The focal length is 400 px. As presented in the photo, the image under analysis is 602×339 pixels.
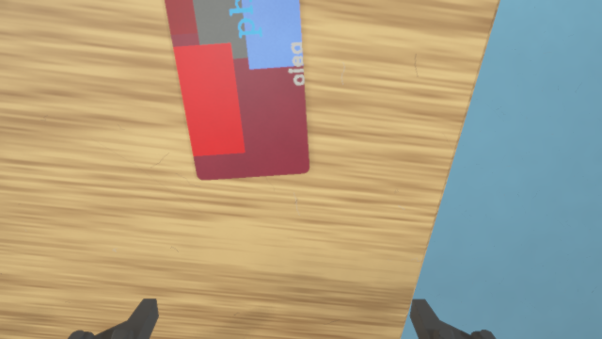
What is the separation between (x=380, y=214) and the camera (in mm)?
202

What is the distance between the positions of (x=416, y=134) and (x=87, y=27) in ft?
0.489

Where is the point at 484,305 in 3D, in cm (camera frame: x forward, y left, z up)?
(127.5, -58.5, -43.3)

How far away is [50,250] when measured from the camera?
0.679 ft

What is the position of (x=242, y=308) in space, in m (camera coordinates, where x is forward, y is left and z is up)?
(0.224, 0.033, -0.077)

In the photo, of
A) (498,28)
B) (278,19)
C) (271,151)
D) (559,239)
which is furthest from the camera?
(559,239)

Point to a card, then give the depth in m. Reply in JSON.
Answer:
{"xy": [242, 86], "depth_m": 0.175}

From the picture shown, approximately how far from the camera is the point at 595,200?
1133mm

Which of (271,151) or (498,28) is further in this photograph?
(498,28)

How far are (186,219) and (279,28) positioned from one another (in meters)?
0.103

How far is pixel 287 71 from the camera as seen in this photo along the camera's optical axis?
0.172 metres

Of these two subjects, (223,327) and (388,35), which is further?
(223,327)

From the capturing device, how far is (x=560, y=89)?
100.8 centimetres

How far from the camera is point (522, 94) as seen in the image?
101.1 cm

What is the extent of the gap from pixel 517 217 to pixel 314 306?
111.3cm

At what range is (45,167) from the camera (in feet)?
0.619

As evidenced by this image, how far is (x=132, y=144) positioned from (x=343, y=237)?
0.113 meters

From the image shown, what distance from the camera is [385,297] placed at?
0.222 metres
